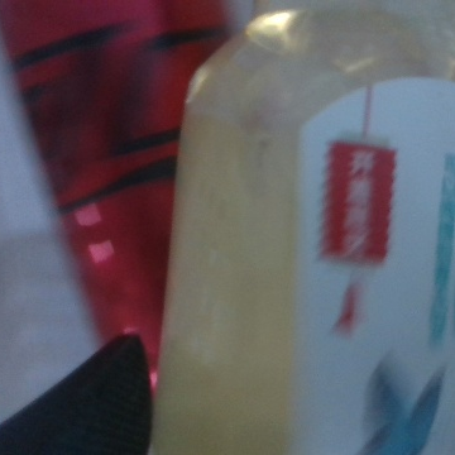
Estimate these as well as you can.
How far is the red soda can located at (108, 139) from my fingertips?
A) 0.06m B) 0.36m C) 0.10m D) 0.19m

C)

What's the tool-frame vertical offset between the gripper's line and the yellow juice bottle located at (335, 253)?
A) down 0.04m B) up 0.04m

B)

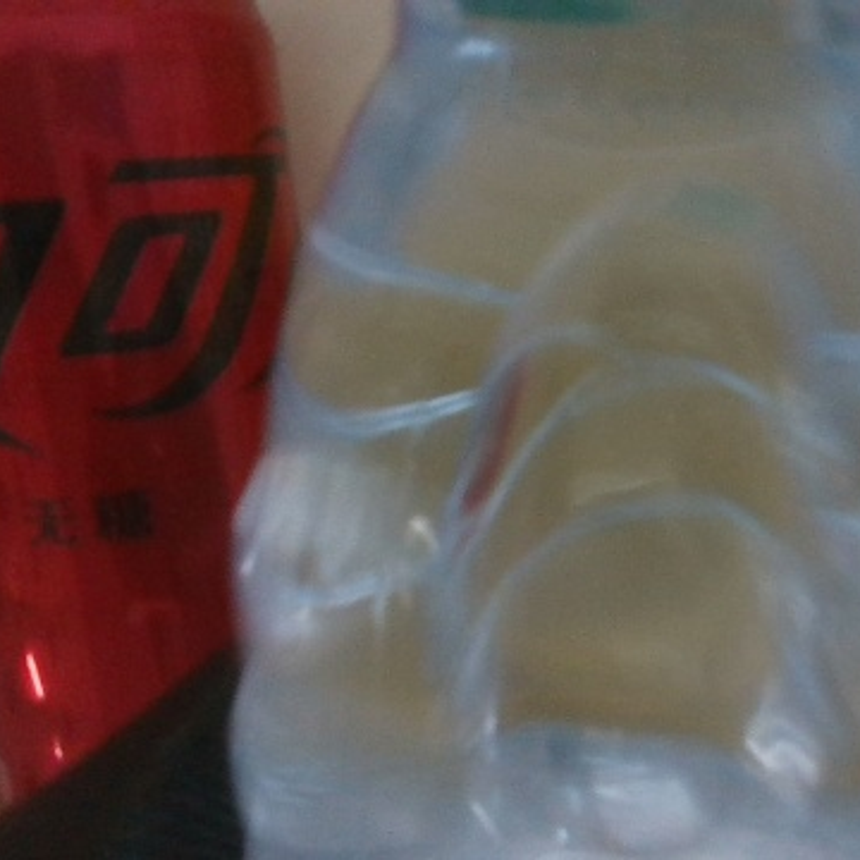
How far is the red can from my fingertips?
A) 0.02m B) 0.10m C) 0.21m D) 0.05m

B)

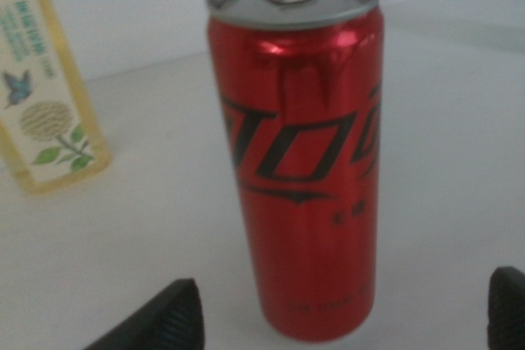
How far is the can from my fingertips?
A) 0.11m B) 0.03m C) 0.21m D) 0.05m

D)

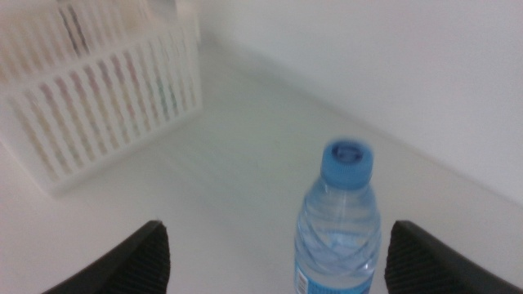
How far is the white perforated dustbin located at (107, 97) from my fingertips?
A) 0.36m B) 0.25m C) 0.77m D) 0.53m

A)

